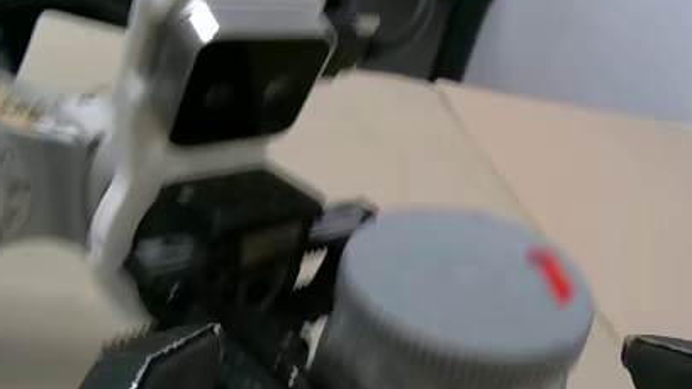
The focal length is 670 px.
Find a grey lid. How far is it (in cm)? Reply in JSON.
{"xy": [460, 291], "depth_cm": 13.2}
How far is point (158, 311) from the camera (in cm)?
17.8
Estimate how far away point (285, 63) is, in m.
0.17
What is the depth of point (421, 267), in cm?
13.7
